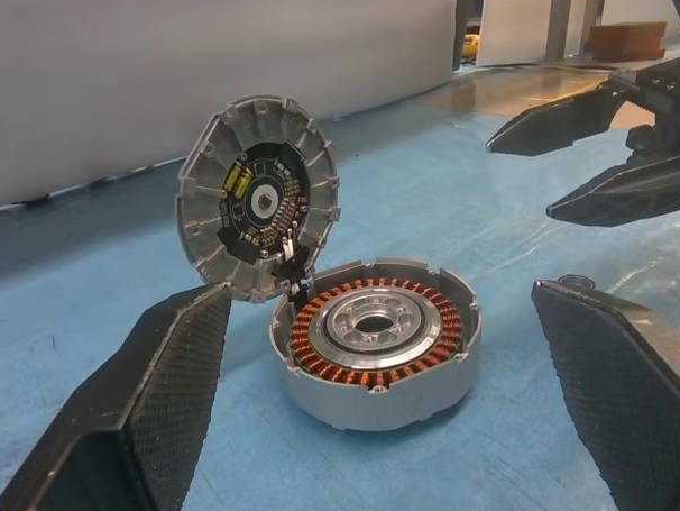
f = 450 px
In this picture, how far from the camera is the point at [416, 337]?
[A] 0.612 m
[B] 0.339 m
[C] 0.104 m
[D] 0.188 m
[D]
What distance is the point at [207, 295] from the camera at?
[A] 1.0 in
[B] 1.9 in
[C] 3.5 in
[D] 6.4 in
[C]
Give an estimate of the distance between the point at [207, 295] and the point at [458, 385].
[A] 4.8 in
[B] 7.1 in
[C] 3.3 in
[A]
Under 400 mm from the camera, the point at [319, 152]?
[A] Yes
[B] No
[A]
